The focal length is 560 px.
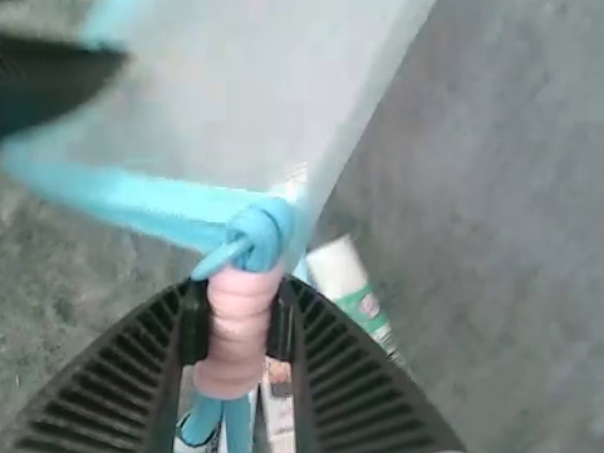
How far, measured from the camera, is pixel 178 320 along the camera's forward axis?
0.380ft

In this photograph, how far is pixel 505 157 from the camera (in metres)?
0.27

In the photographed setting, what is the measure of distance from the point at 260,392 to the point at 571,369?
0.454ft

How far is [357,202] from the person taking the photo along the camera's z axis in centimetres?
25.5

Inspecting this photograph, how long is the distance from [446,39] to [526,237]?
0.10 metres

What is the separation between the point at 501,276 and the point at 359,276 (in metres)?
0.07

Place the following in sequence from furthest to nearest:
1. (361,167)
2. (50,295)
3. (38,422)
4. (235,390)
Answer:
(361,167), (50,295), (235,390), (38,422)

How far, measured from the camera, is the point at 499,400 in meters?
0.25

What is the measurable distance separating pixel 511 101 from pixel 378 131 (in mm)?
68

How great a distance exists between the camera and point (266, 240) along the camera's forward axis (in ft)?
0.40

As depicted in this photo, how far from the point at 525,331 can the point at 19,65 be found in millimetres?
226

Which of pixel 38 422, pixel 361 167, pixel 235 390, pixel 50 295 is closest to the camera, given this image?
pixel 38 422

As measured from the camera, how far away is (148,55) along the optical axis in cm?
22.4

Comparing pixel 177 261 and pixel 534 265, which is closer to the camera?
pixel 177 261

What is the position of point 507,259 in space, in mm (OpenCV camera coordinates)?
(93, 15, 263)

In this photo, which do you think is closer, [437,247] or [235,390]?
[235,390]

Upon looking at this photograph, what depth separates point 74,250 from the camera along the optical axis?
9.08 inches

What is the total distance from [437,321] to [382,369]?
160 millimetres

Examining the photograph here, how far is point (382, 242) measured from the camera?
0.25m

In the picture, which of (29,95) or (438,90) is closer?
(29,95)

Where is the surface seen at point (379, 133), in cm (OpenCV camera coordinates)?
(3.6, -4.3, 26.1)

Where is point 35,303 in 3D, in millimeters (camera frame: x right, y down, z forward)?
(-107, 31, 225)

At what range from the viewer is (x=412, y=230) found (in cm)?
25.7
